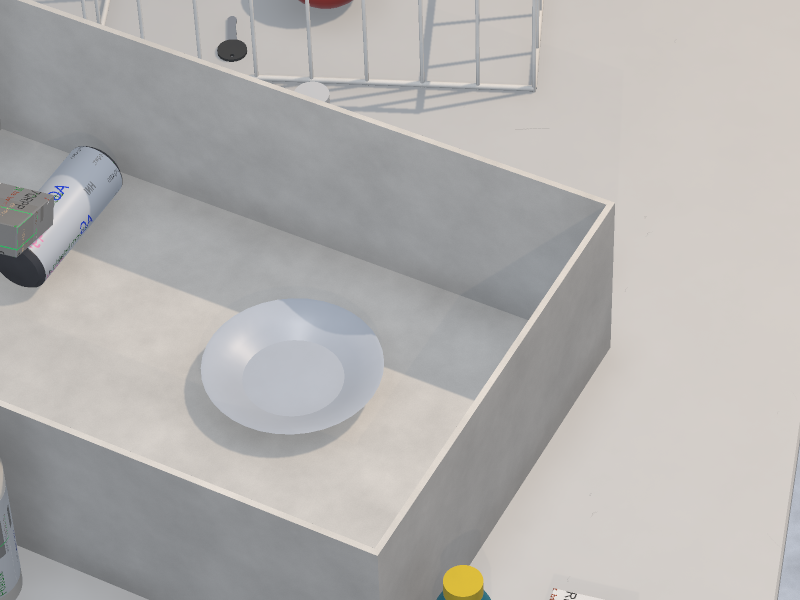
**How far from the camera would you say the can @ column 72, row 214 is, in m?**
About 2.76 metres

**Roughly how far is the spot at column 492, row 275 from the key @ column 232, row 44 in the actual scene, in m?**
About 0.41 metres

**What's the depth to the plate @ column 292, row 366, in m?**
About 2.69 metres

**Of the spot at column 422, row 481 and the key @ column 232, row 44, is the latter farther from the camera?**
Yes

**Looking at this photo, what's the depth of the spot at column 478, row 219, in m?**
About 2.67 metres

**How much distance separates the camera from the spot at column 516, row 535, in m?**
About 2.57 metres

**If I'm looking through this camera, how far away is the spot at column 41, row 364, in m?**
About 2.71 metres

